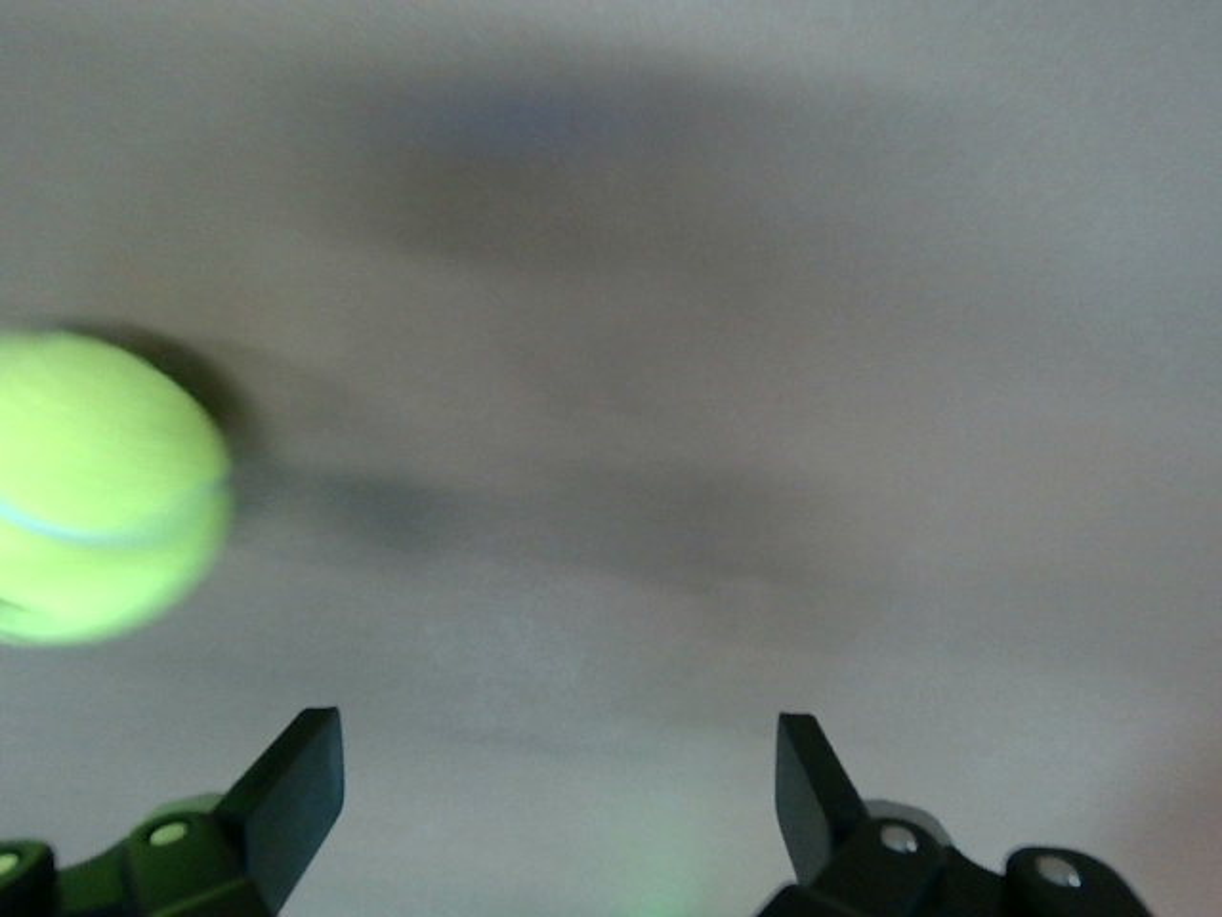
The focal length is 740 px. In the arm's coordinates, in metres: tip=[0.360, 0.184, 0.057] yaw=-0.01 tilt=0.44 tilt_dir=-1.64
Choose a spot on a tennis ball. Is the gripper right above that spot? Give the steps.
Tennis ball: pixel (117, 507)
Spot straight below the gripper: (581, 549)
Offset right in the image ~ -0.101 m
Offset up in the image ~ 0.043 m
Image right, in the arm's axes = (cos(yaw), sin(yaw)) = (cos(-0.01), sin(-0.01)) = (1.000, -0.010)
Image up, in the arm's axes = (-sin(yaw), cos(yaw)) = (0.010, 1.000)
Move = offset right * image right + offset up * image up = -0.101 * (1.000, -0.010) + 0.043 * (0.010, 1.000) = (-0.101, 0.044) m
Target = tip + move = (0.360, 0.184) + (-0.101, 0.044) = (0.259, 0.228) m
Length of the move = sqrt((-0.101)**2 + 0.044**2) = 0.110 m
Lined up (within 0.02 m)? 0.110 >= 0.02, so no
